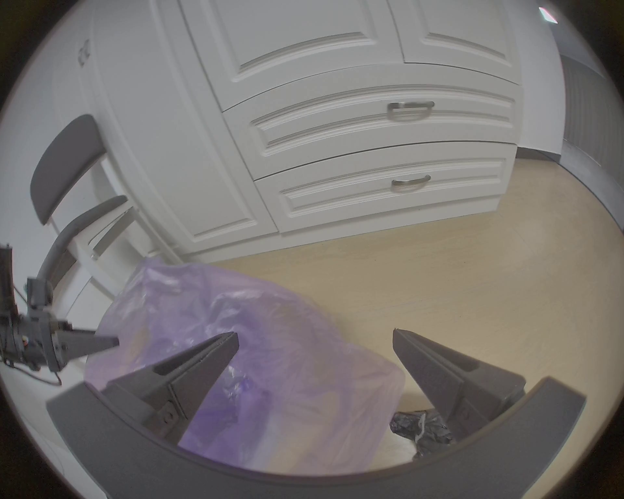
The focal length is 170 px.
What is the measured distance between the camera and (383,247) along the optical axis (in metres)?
0.48

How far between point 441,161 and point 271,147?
42.7 cm

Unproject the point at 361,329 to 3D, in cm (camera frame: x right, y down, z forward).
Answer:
(10.9, 17.2, 33.5)

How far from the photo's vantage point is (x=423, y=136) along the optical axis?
301 millimetres

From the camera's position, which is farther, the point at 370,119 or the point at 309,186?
the point at 309,186

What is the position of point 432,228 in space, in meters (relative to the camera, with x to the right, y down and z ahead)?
(0.386, -0.067, 0.465)

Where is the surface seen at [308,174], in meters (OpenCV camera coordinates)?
(-0.008, -0.185, 0.394)

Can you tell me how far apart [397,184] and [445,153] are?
0.514 ft

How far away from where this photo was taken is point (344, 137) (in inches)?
12.82

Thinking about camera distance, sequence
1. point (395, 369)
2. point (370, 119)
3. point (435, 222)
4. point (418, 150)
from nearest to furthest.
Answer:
point (395, 369), point (370, 119), point (418, 150), point (435, 222)

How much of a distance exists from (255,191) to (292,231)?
17.3 cm

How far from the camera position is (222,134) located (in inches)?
12.41

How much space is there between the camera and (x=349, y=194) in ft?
1.40

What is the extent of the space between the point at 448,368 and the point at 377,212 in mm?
464

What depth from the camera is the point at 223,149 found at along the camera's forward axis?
1.126 ft

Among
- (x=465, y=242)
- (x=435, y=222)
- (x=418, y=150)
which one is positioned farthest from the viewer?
(x=435, y=222)

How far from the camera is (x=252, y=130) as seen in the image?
1.031 feet

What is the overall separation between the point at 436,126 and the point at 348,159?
230 millimetres

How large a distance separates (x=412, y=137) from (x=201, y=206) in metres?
0.61

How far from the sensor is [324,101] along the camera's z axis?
0.27 m

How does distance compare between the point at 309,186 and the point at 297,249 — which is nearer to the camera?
the point at 309,186

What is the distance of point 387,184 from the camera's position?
40.0 centimetres

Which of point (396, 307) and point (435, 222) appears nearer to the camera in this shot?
point (396, 307)
